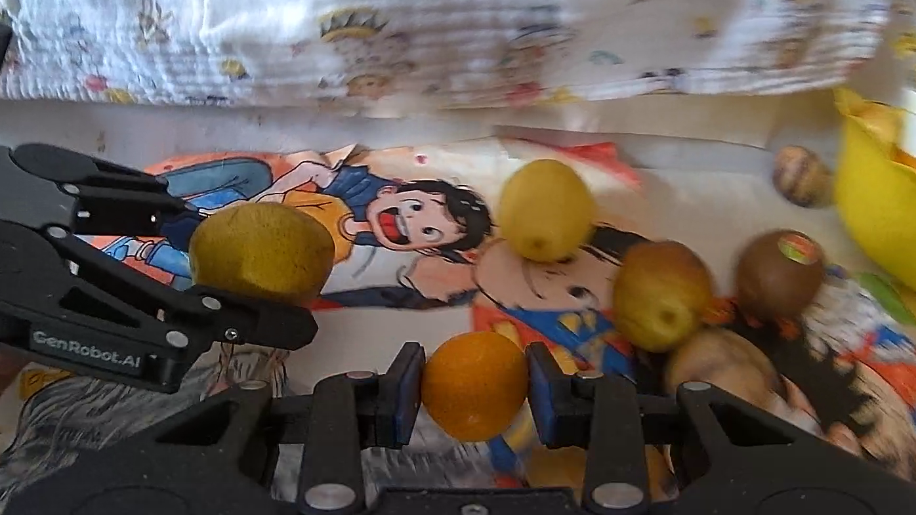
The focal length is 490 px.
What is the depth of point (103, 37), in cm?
23.2
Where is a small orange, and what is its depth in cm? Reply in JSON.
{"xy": [474, 381], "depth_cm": 12.7}
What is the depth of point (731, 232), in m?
0.32
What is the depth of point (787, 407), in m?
0.20
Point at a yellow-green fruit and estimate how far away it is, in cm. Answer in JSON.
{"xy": [547, 209], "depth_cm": 25.4}
